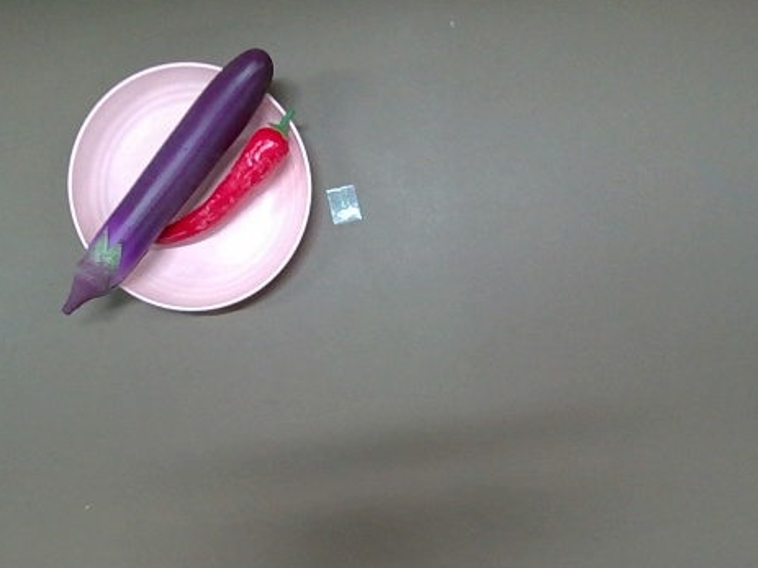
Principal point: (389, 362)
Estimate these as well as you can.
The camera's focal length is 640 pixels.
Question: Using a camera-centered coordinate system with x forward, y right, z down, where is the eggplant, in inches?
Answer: 18.9, -6.3, -5.8

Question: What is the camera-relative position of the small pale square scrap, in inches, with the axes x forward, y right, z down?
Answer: 21.0, -1.6, -5.2

